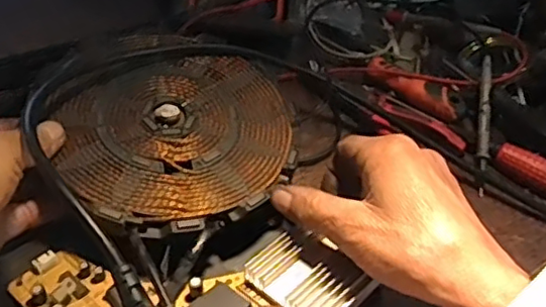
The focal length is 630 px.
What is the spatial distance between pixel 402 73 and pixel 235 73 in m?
0.156

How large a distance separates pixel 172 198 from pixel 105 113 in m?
0.080

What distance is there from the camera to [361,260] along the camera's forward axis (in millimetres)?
348

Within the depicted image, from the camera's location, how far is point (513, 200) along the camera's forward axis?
1.594ft

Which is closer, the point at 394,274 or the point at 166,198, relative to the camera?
the point at 394,274

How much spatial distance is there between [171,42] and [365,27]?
0.215 m

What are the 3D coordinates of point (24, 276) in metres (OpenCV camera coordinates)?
(-0.148, 0.073, 0.383)

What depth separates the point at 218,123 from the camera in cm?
44.3

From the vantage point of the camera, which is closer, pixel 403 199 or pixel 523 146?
pixel 403 199

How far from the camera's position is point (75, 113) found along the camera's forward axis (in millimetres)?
421

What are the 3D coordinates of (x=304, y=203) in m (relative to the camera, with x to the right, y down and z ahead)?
(0.018, 0.029, 0.374)

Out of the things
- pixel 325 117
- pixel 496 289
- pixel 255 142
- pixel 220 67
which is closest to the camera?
pixel 496 289

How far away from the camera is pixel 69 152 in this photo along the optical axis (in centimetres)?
40.1

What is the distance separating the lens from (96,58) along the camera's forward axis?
1.507 ft

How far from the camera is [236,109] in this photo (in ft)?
1.493

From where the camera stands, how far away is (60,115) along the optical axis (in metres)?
0.417

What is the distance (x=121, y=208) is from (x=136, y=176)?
0.027m

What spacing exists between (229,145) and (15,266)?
15.2 centimetres

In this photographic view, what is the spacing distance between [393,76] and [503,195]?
13.8 cm

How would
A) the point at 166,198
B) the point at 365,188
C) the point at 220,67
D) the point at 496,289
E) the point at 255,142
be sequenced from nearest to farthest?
1. the point at 496,289
2. the point at 365,188
3. the point at 166,198
4. the point at 255,142
5. the point at 220,67

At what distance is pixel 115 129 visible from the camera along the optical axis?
0.421 metres

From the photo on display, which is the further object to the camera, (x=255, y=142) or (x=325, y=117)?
(x=325, y=117)

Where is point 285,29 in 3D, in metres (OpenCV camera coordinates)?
(0.011, -0.110, 0.564)
